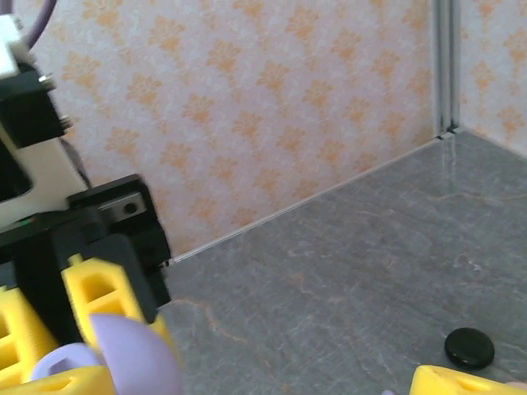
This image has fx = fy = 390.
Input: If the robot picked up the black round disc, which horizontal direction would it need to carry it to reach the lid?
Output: left
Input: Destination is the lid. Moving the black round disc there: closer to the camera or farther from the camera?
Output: closer
